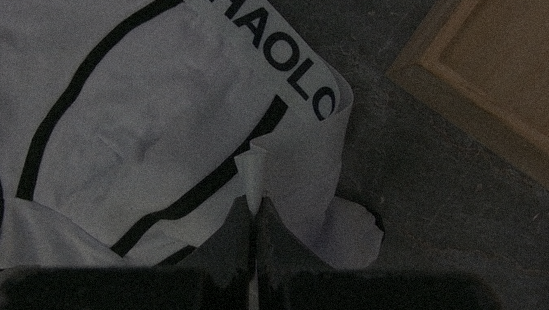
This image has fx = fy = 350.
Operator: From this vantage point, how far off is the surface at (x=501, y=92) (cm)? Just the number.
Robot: 21
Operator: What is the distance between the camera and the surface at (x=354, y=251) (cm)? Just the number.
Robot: 20
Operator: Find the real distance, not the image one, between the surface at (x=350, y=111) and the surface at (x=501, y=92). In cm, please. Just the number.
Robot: 9
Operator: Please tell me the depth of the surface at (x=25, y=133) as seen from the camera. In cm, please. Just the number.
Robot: 20
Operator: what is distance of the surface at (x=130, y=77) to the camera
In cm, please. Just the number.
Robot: 20
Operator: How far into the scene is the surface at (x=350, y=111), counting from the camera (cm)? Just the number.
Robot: 21
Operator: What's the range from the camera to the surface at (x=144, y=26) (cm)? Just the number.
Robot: 20
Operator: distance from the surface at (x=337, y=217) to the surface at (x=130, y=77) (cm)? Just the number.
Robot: 15
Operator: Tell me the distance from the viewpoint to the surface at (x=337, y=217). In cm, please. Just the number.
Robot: 20
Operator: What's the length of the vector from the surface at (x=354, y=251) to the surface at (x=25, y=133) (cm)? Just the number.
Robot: 21
